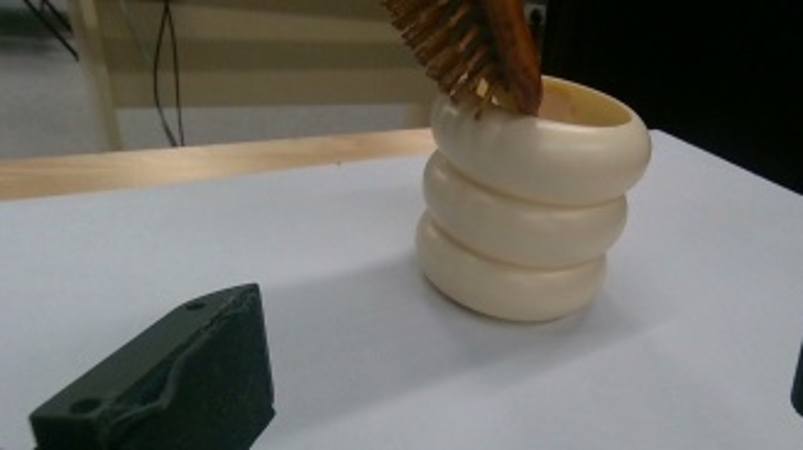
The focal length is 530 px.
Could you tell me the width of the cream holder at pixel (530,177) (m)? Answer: 0.09 m
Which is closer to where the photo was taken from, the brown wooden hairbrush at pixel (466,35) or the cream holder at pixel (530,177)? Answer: the brown wooden hairbrush
